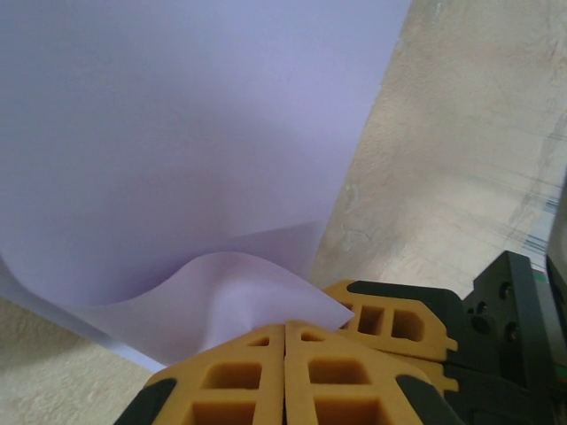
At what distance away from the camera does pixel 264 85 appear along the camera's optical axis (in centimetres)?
8.9

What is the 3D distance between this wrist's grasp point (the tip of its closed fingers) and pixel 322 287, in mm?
62

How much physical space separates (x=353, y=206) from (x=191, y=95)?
8.7 centimetres

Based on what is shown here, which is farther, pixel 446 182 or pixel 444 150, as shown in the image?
pixel 446 182

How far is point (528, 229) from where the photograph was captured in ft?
1.766

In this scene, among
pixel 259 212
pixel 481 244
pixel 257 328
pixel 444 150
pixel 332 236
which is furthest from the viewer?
pixel 481 244

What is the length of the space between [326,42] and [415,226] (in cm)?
13.5

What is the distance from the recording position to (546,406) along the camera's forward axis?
9.3 centimetres

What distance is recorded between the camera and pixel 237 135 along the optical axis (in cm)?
9.0

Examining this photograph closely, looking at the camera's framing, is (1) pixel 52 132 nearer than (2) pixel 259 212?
Yes

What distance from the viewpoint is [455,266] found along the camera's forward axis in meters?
0.308

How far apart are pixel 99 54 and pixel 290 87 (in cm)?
4.9

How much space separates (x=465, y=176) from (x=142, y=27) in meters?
0.220

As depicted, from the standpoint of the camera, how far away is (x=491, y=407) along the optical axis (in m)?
0.092

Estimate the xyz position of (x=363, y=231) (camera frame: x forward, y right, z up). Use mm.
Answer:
(159, 38, -10)

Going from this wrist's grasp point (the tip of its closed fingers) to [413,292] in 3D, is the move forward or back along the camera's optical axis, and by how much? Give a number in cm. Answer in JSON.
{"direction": "forward", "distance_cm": 2.7}

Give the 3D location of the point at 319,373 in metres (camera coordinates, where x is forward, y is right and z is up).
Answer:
(0.072, 0.008, -0.034)

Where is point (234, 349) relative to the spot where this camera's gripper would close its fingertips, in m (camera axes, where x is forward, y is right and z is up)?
(-0.019, -0.011, 0.004)

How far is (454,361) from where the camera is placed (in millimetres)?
102

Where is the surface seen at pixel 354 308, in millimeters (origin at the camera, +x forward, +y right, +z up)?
(119, 26, -34)

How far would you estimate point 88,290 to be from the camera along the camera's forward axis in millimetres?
79

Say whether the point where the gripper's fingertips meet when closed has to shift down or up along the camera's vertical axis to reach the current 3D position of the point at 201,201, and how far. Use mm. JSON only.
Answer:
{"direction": "up", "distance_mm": 37}

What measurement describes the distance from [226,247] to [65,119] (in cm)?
5.4

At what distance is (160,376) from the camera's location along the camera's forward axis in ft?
0.212

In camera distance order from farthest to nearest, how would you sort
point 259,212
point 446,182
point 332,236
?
1. point 446,182
2. point 332,236
3. point 259,212

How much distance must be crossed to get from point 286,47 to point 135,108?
0.042 meters
